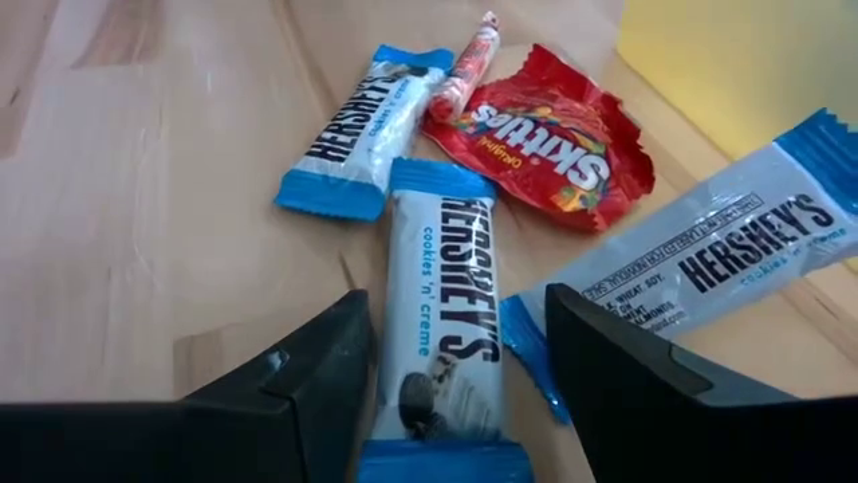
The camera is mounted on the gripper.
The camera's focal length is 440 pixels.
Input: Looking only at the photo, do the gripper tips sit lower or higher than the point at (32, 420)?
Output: higher
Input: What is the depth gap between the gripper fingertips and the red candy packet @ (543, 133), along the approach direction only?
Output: 5.9 cm
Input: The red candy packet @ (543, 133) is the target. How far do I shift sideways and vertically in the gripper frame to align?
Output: right 3.0 cm and up 3.6 cm
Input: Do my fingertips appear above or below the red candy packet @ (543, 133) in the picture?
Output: below
